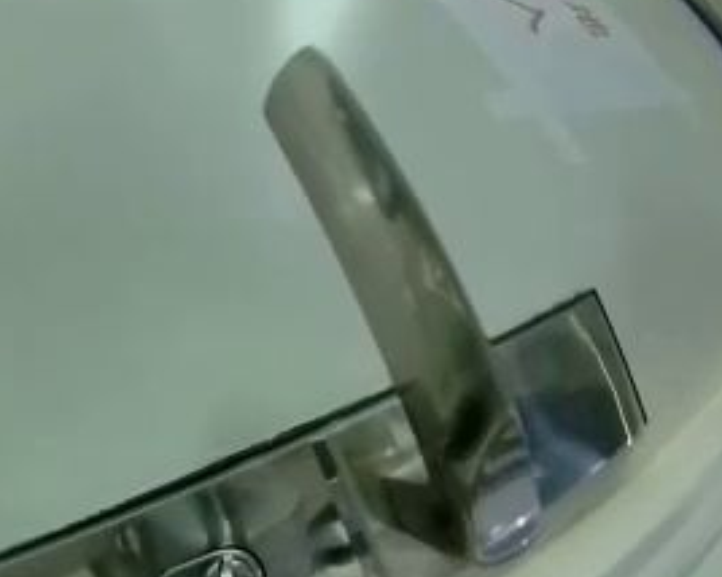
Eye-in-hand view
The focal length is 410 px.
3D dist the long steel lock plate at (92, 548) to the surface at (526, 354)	177 mm
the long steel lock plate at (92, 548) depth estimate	90 mm
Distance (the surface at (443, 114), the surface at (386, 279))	148 mm
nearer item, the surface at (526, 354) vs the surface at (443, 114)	the surface at (526, 354)
